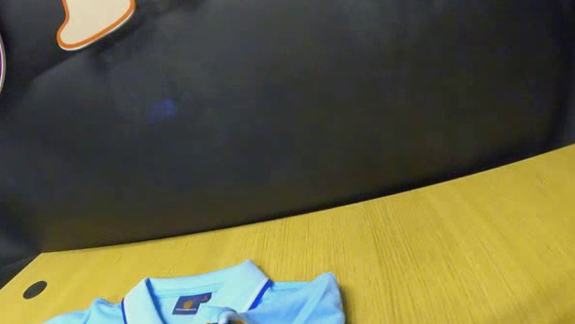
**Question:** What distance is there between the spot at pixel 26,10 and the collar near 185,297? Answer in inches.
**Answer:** 19.3

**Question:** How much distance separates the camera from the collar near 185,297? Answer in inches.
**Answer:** 11.6

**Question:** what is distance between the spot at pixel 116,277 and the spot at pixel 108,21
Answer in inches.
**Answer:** 15.7

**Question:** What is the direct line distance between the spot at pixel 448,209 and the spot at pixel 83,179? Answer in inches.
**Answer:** 19.8

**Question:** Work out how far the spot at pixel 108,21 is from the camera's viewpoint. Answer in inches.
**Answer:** 12.1

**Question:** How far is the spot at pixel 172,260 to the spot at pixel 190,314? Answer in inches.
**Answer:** 5.5

